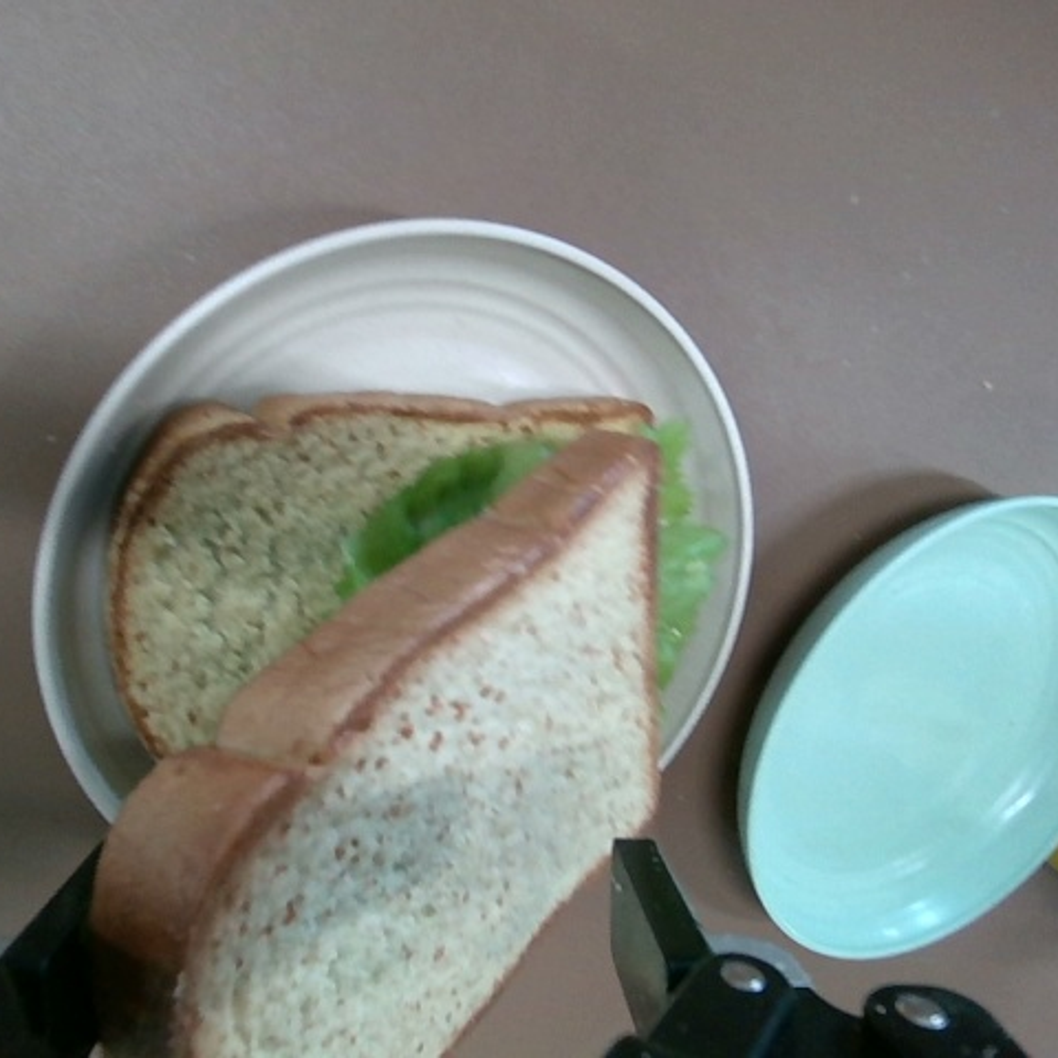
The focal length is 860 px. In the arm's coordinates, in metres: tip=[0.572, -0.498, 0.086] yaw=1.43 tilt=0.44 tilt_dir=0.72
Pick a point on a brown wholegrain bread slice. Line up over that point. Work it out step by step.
Brown wholegrain bread slice: at (400, 799)
Spot straight below the gripper: (381, 861)
Error right in the image ≈ -0.001 m
Error up in the image ≈ 0.026 m
Image right, in the arm's axes = (cos(yaw), sin(yaw)) = (cos(1.43), sin(1.43)) = (0.140, 0.990)
Image up, in the arm's axes = (-sin(yaw), cos(yaw)) = (-0.990, 0.140)
Move = error right × image right + error up × image up = -0.001 × (0.140, 0.990) + 0.026 × (-0.990, 0.140) = (-0.026, 0.003) m
Target = tip + move = (0.572, -0.498) + (-0.026, 0.003) = (0.546, -0.495) m
Length of the move = √((-0.026)² + 0.003²) = 0.026 m
Lined up before moving (within 0.02 m)? 0.026 ≥ 0.02, so no
